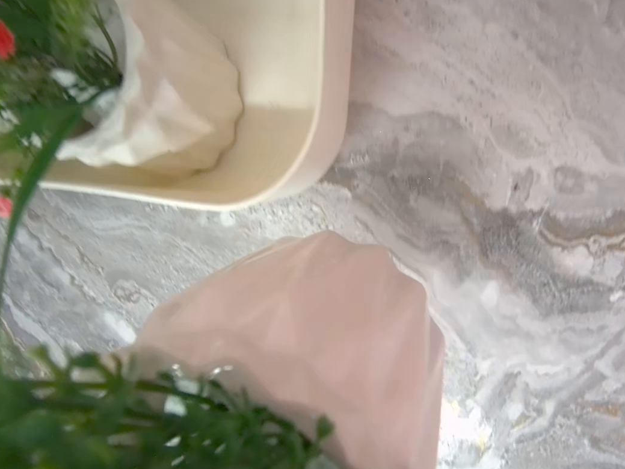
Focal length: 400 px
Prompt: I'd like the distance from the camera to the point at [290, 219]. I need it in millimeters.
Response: Approx. 271 mm.

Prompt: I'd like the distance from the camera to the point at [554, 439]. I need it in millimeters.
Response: Approx. 224 mm.

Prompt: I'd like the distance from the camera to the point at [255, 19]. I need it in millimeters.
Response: Approx. 265 mm.

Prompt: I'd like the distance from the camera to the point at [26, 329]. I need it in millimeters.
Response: Approx. 345 mm.

